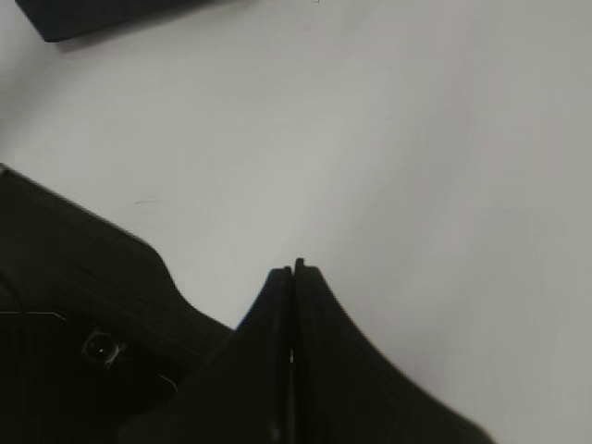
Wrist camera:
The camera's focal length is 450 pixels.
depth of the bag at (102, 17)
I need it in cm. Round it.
I'd say 37 cm.
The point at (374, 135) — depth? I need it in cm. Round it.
Close to 39 cm.
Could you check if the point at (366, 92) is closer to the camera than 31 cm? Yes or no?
No
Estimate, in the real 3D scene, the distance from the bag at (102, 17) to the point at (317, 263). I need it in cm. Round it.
26 cm
